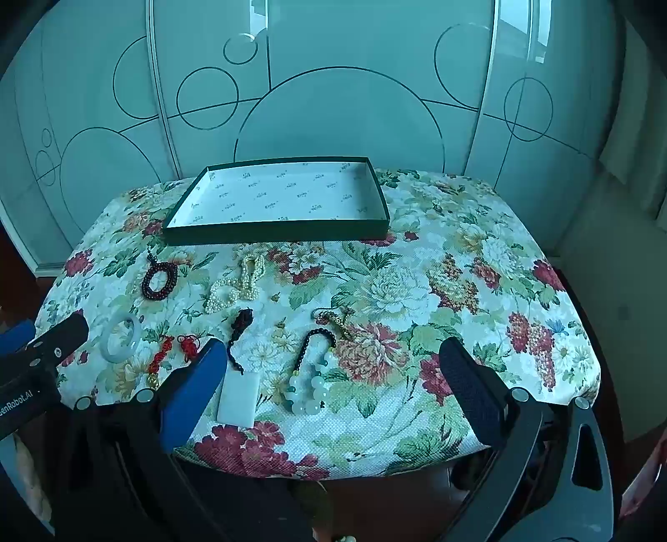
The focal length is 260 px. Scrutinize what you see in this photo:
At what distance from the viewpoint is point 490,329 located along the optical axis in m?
0.257

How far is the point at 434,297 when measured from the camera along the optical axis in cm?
28.9

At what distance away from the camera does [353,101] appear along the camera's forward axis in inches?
17.71

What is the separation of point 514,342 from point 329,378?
0.221 meters

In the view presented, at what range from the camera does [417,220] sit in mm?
393

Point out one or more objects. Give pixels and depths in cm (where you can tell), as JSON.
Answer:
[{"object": "empty green box", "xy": [275, 234], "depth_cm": 33.9}, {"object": "pearl necklace", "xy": [236, 284]}, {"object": "dark red bead bracelet", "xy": [161, 277]}, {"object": "flowered cloth", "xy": [459, 292], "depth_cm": 29.5}, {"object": "white rectangular pendant", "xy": [240, 396], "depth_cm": 20.2}, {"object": "pale jade bangle", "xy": [121, 338]}]

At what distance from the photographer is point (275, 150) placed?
1.718 feet

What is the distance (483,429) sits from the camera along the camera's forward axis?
0.208 ft

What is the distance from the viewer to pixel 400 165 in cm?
56.2

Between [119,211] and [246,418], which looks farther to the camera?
[119,211]

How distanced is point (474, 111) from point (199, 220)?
2.054ft

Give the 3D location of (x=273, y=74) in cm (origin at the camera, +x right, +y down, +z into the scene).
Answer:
(-12.1, -38.9, 39.4)

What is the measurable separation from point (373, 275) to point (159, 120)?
59.0 cm

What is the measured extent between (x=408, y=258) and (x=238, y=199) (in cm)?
30.5

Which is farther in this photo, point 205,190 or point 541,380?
point 205,190

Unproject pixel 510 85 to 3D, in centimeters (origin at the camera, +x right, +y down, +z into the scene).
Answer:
(44.0, -45.7, 39.7)

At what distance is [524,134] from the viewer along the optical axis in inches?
19.49

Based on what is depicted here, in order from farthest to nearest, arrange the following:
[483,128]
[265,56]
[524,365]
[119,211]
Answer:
1. [483,128]
2. [119,211]
3. [265,56]
4. [524,365]
